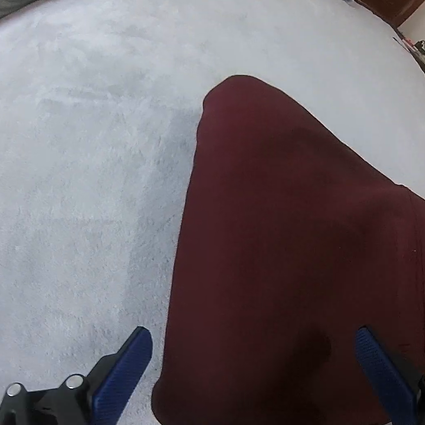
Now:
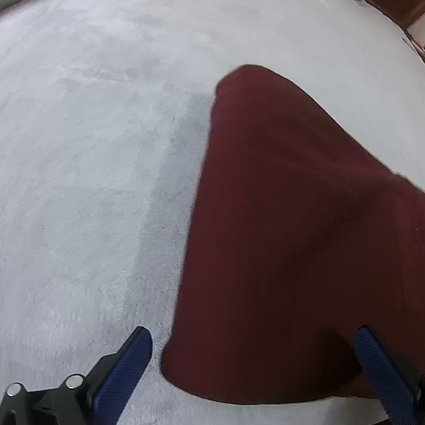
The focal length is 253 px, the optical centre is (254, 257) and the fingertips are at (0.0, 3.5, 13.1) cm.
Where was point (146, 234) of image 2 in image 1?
[135, 267]
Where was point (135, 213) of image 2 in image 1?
[123, 245]
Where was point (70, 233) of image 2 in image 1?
[60, 268]
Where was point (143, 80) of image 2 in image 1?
[127, 98]
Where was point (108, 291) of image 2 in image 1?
[101, 326]
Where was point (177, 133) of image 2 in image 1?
[163, 155]
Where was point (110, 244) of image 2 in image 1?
[101, 278]
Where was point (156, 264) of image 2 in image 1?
[147, 297]
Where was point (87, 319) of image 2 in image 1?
[83, 355]
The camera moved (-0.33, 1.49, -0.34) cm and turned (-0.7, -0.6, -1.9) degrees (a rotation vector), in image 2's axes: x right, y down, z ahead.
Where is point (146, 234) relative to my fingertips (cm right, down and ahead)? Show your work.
Match in image 1: (135, 267)
Lens distortion: too large to triangulate
Estimated depth ≈ 13.9 cm
Right of the camera ≈ -6.4 cm
Down from the camera ≈ -1.3 cm
Offset = (right, down, depth) - fingertips = (-6.4, -1.3, 13.9) - (0.0, 3.5, 13.1) = (-6.4, -4.8, 0.8) cm
Between the fingers? no
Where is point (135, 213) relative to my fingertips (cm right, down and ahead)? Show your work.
Match in image 1: (123, 245)
Lens distortion: too large to triangulate
Estimated depth ≈ 13.8 cm
Right of the camera ≈ -7.2 cm
Down from the camera ≈ -2.7 cm
Offset = (right, down, depth) - fingertips = (-7.2, -2.7, 13.8) - (0.0, 3.5, 13.1) = (-7.2, -6.2, 0.7) cm
Between the fingers? no
